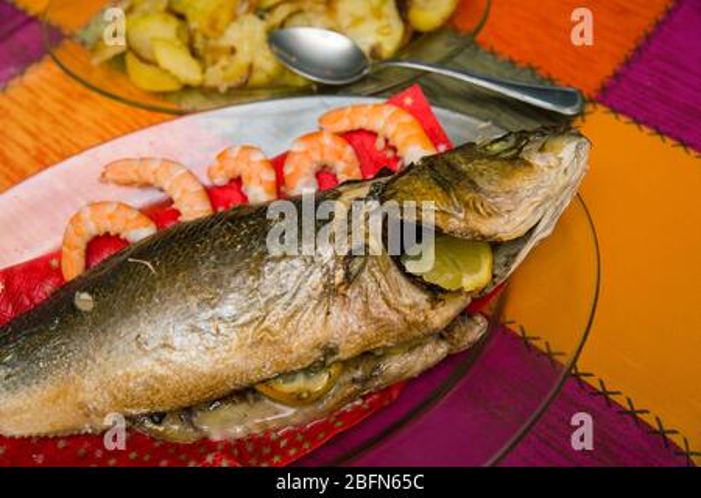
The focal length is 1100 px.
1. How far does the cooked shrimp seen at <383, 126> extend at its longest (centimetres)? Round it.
6
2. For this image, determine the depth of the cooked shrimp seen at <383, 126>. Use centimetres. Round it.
57
